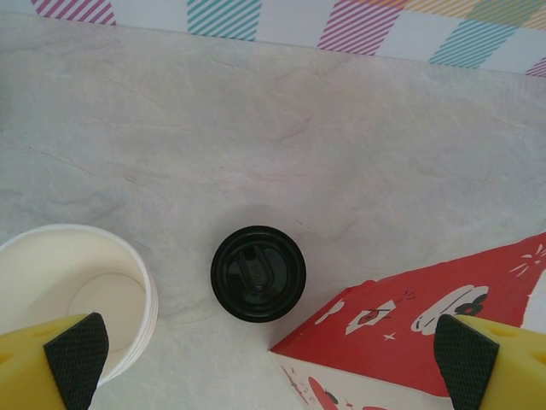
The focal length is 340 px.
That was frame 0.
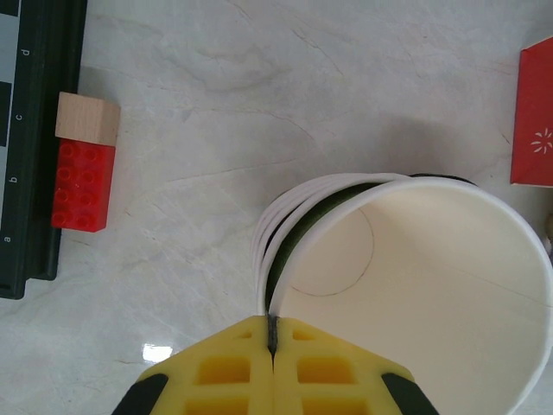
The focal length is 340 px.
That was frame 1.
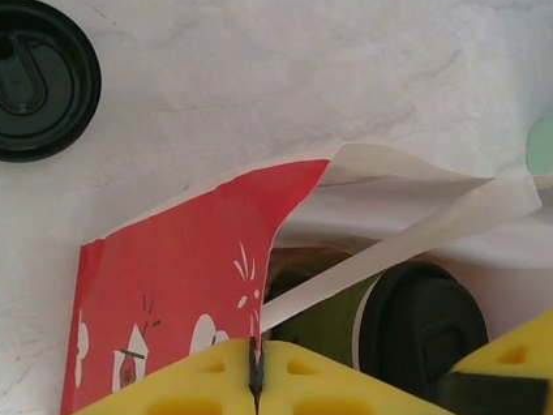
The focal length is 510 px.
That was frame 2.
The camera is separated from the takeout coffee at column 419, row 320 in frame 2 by 25.4 centimetres.
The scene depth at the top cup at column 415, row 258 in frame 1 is 18.3 centimetres.
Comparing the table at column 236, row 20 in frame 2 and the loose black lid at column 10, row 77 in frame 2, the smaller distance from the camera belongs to the loose black lid.
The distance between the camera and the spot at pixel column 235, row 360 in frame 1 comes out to 7.1 centimetres.
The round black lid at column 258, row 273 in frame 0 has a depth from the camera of 33.1 centimetres.
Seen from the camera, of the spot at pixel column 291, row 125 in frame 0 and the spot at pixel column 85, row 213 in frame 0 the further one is the spot at pixel column 291, row 125 in frame 0.
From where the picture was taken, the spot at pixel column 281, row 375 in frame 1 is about 6.4 centimetres away.
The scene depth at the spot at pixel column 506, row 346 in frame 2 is 11.5 centimetres.
